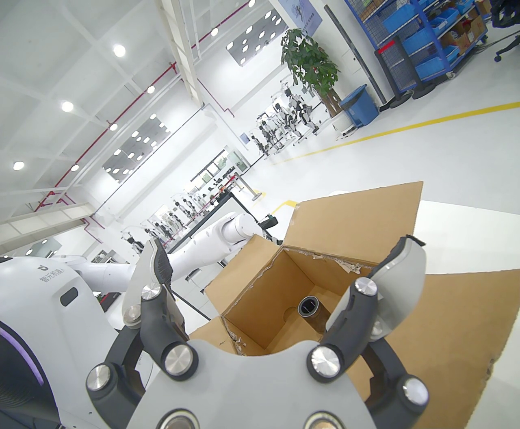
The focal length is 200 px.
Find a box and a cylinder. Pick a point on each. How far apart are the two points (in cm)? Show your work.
Box: pixel (452, 339), depth ≈ 25.1 cm
Cylinder: pixel (315, 313), depth ≈ 39.7 cm
Gap in the image plane ≈ 15.3 cm
Depth gap = 39.7 - 25.1 = 14.6 cm
Distance = √(gap in the image plane² + depth gap²) = √(15.3² + 14.6²) = 21.1 cm
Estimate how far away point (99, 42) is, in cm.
316.8
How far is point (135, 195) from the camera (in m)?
5.989
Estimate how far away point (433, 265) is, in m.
0.377
